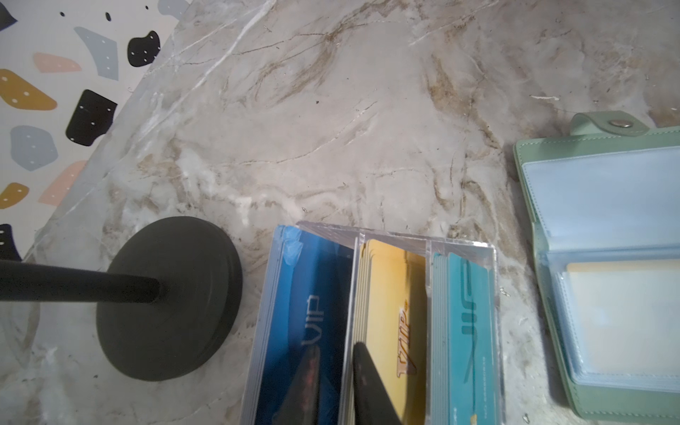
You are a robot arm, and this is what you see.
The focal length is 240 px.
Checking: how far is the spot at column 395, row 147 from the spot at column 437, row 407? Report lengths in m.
0.159 meters

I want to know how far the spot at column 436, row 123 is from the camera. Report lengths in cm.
19.3 centimeters

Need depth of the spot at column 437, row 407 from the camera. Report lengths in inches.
3.9 inches

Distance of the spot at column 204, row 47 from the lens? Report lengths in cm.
26.8 centimeters

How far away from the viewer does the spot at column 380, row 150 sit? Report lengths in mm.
195 millimeters

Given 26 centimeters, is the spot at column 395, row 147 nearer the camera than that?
yes

